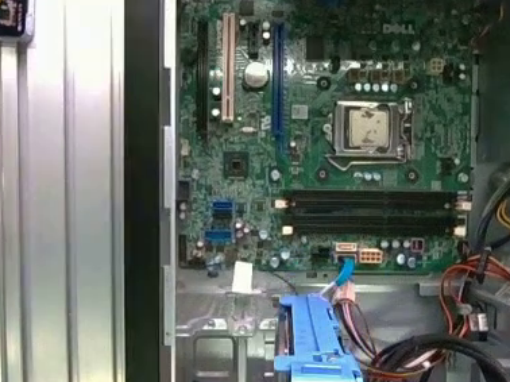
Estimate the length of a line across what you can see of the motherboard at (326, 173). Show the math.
Actual span ≈ 21.7 cm
Endpoints: (326, 267), (328, 4)
Span in the image = √((328 - 326)² + (267 - 4)²) = 263 px
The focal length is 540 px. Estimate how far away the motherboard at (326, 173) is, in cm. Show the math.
Distance from the camera = focal length · actual span / span in the image = 540 · 21.7 / 263 = 44.6 cm
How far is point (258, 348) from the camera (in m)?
0.451
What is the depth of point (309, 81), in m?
0.440
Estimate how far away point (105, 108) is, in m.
0.454
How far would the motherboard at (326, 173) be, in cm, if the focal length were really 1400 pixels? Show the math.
Distance from the camera = focal length · actual span / span in the image = 1400 · 21.7 / 263 = 115.5 cm
